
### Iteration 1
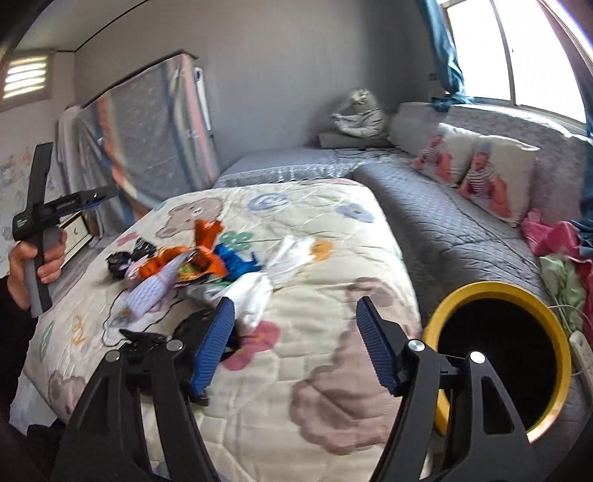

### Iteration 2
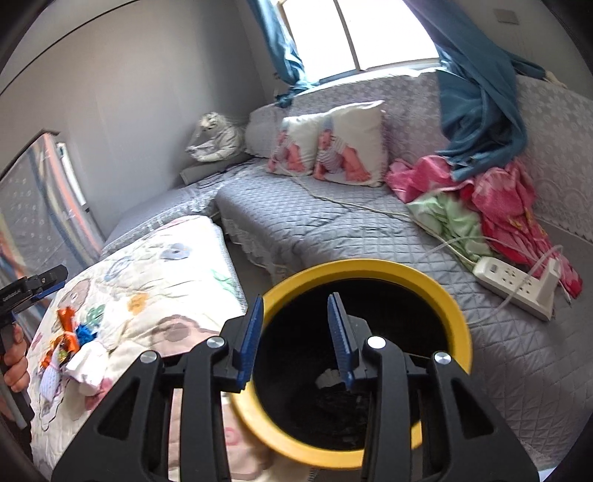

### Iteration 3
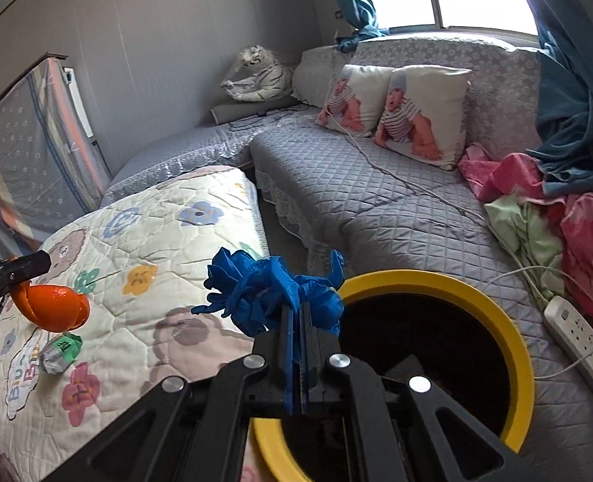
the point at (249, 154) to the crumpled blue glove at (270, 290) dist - 1375mm.
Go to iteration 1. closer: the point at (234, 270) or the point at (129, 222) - The point at (234, 270).
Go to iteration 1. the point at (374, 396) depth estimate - 155mm.
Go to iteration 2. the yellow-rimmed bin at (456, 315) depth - 199mm.
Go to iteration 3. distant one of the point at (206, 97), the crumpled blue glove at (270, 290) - The point at (206, 97).
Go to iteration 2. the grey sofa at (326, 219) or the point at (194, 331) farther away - The grey sofa at (326, 219).
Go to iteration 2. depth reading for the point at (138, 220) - 1402mm.
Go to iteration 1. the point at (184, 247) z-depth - 394mm.
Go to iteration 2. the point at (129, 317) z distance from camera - 288mm.
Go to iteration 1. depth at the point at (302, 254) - 307mm.
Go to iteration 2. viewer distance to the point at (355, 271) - 317mm.
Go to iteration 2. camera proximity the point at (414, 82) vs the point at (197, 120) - The point at (414, 82).
